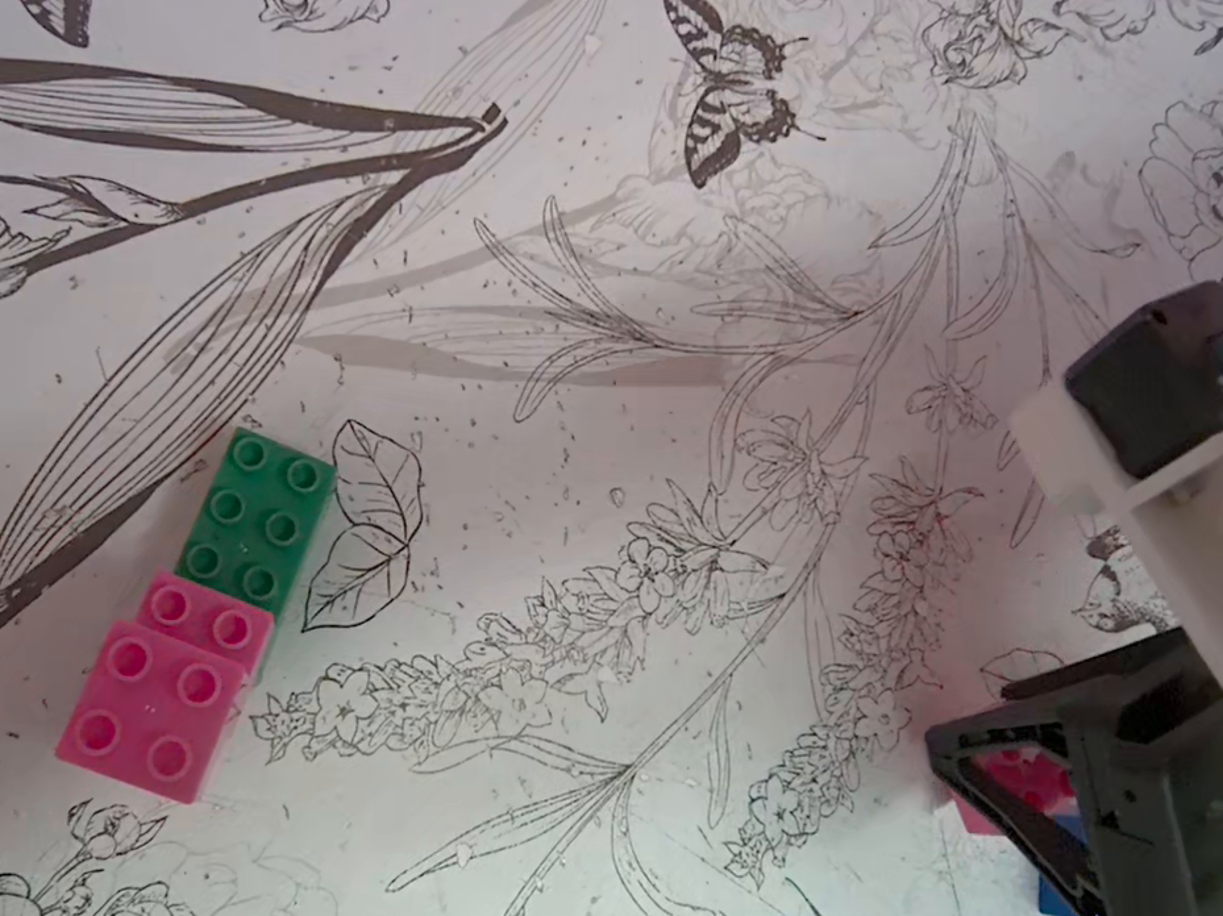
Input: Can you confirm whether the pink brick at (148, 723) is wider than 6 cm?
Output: no
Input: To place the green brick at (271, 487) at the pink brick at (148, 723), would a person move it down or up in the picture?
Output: down
